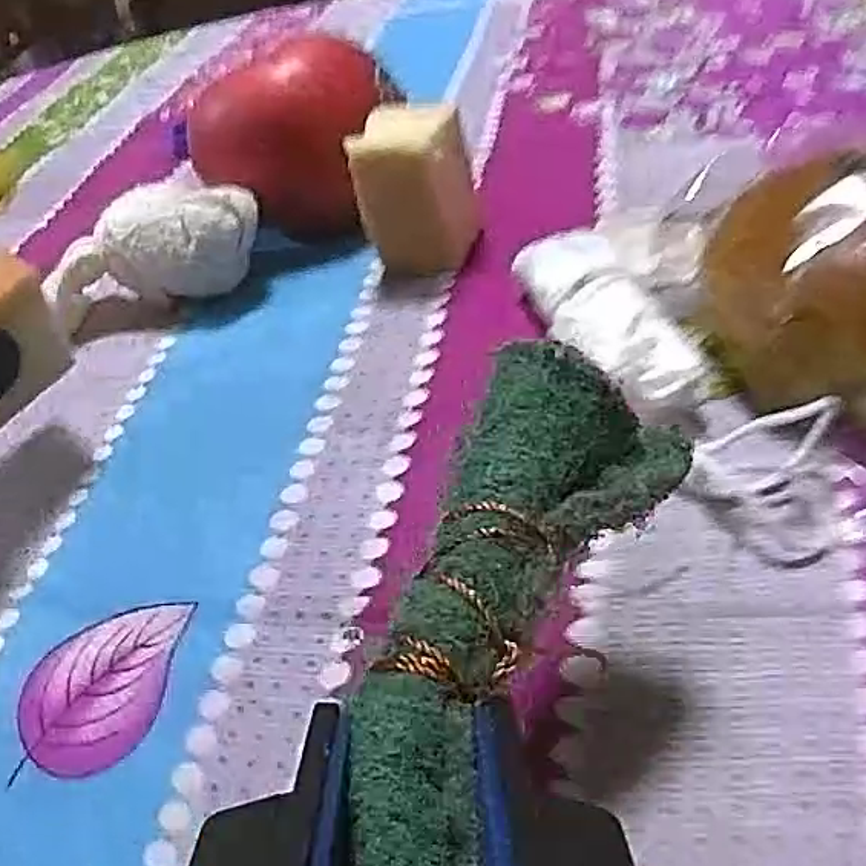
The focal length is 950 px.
After rotating the image 180 degrees, is the apple on the left or right of the yellow sponge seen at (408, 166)? -> right
Someone told to hand over the right one of the yellow sponge and the apple, as seen in this photo, gives the yellow sponge. Was that wrong? -> no
